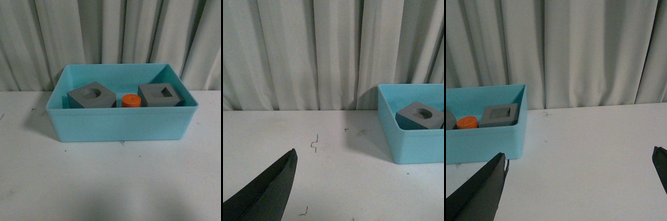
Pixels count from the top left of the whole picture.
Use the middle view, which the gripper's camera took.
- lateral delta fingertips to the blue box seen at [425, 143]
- Taken left-right from the claw, the blue box seen at [425, 143] is located 14.6 centimetres right.
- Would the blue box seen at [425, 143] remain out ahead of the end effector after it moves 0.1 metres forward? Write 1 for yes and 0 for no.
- 1
